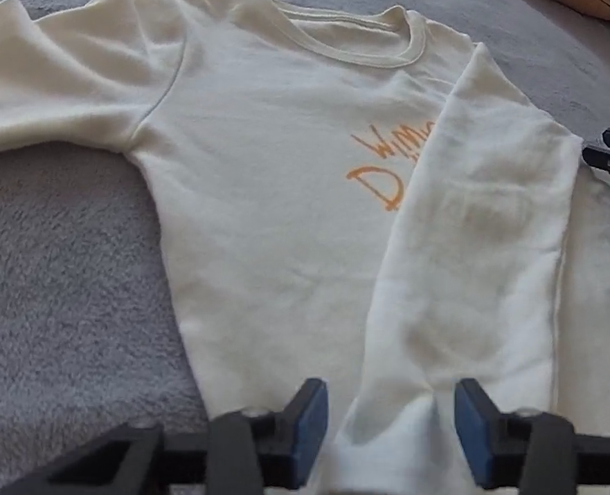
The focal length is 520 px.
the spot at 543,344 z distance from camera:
21 cm.
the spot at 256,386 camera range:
16 cm.
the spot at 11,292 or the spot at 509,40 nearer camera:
The spot at 11,292.
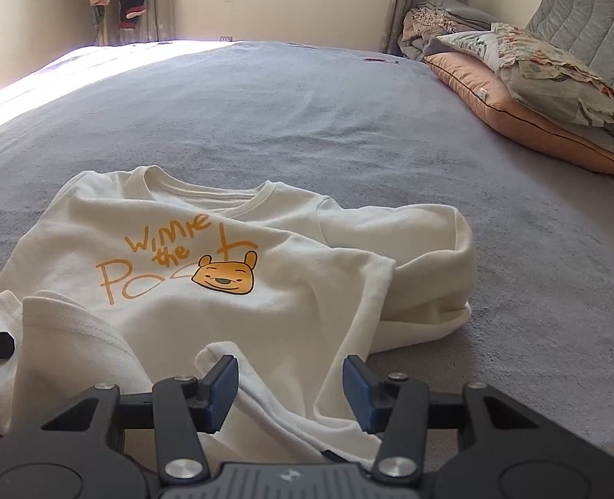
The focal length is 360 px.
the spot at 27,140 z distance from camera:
52 cm.
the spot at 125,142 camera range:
49 cm.
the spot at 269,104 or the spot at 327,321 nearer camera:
The spot at 327,321.
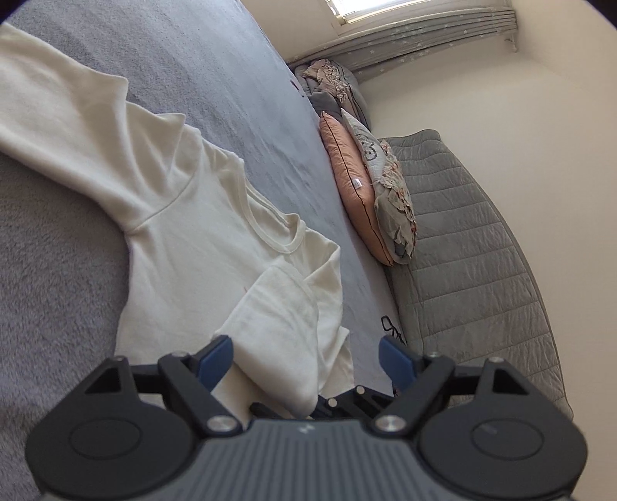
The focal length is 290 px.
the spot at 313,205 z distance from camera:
58 cm.
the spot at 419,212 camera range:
128 cm.
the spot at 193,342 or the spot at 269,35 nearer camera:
The spot at 193,342.
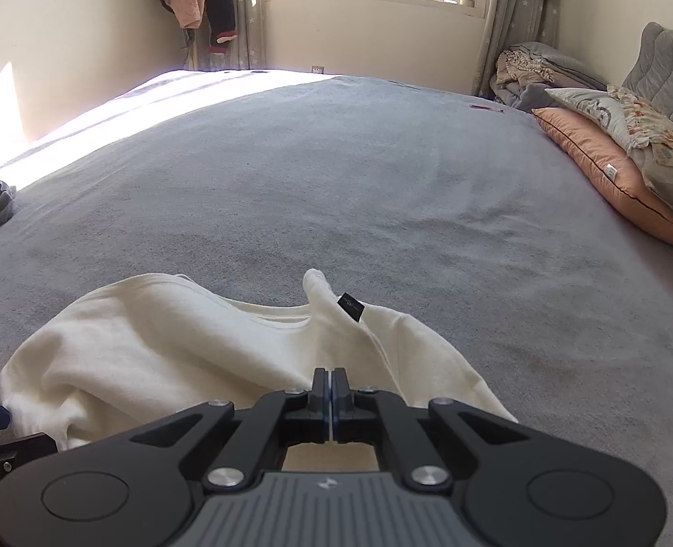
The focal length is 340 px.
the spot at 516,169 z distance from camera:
60 cm.
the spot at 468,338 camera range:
28 cm.
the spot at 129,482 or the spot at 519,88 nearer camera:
The spot at 129,482.
